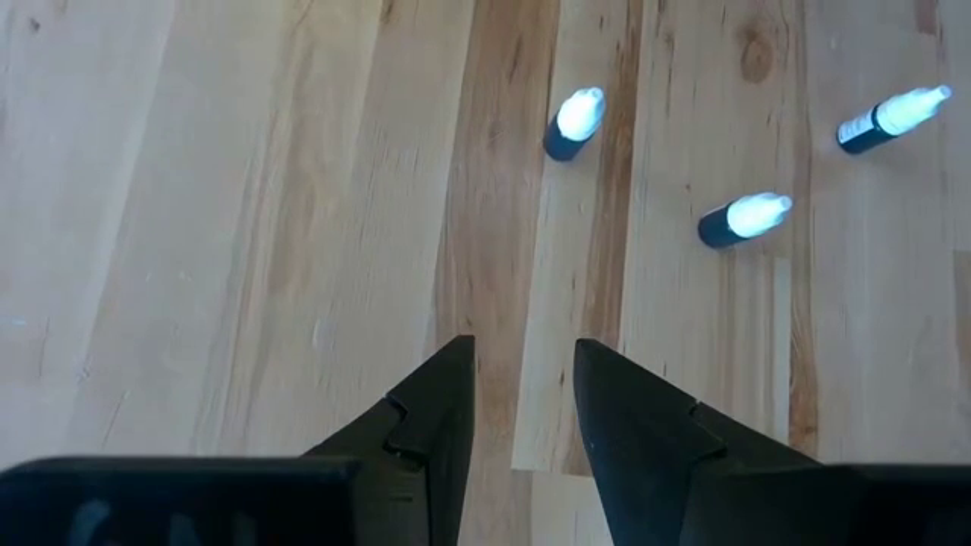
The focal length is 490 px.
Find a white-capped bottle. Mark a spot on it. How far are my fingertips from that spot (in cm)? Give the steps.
Where the fingertips would meet: at (534, 364), depth: about 11.0 cm
White-capped bottle: at (905, 111), depth: about 23.1 cm
Forward = object depth - fingertip depth = 23.1 - 11.0 = 12.1 cm
Right of the fingertips: about 18.7 cm
Down from the fingertips: about -9.8 cm
Total distance = sqrt(forward^2 + right^2 + down^2) = sqrt(12.1^2 + 18.7^2 + (-9.8)^2) = 24.3 cm
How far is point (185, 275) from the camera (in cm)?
20.9
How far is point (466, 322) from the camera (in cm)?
22.3
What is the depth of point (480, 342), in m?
0.222
